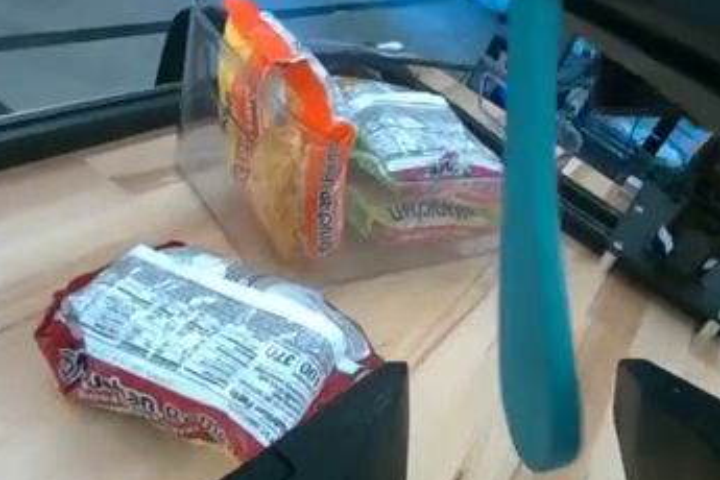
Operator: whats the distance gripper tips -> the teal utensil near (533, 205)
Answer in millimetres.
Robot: 30 millimetres
